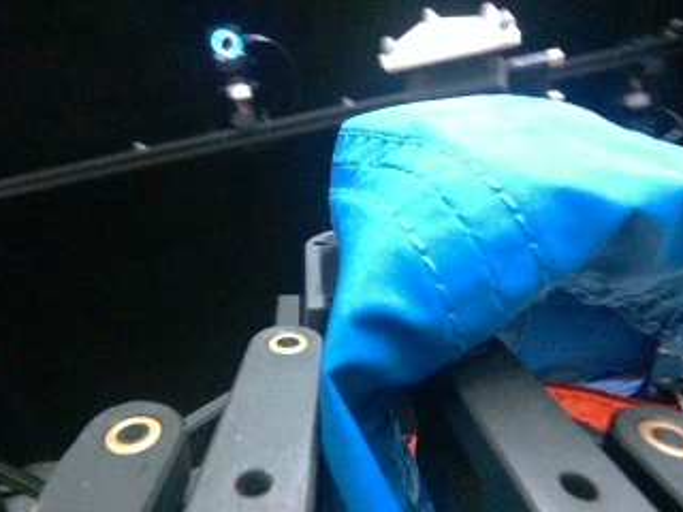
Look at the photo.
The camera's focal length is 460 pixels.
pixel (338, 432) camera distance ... 6 cm
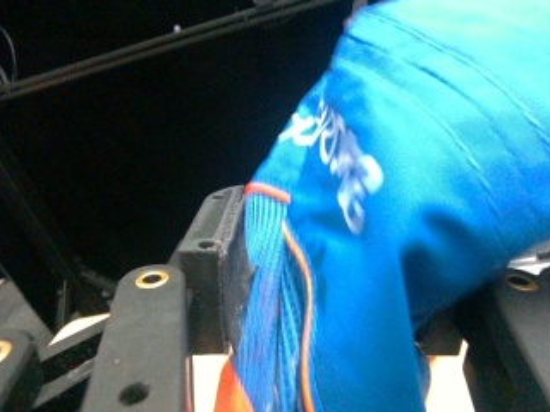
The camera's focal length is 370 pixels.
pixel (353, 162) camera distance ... 7 cm
